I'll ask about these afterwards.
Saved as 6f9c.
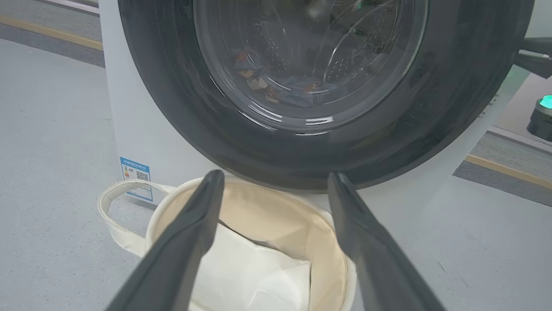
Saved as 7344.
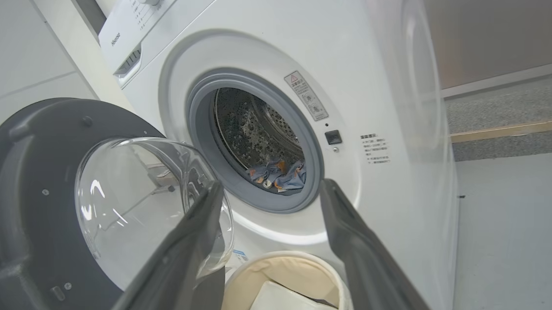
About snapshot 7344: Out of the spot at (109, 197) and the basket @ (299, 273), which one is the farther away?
the basket @ (299, 273)
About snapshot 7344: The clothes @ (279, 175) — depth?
0.631 meters
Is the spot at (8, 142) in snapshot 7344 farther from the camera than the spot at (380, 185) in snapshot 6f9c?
no
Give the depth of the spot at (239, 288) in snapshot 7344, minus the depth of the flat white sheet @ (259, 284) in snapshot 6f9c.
0.128 meters
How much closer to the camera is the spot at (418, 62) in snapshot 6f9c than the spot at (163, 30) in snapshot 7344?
0.082 meters
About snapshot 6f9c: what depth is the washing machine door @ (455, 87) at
0.293 meters
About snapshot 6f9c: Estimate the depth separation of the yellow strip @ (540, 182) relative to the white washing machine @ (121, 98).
0.587 meters
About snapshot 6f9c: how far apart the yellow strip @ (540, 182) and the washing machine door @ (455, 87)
1.217 meters
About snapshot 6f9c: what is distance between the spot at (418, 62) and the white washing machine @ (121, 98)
0.475 meters
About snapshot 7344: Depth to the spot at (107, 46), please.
0.525 meters
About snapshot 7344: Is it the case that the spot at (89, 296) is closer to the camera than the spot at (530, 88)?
yes
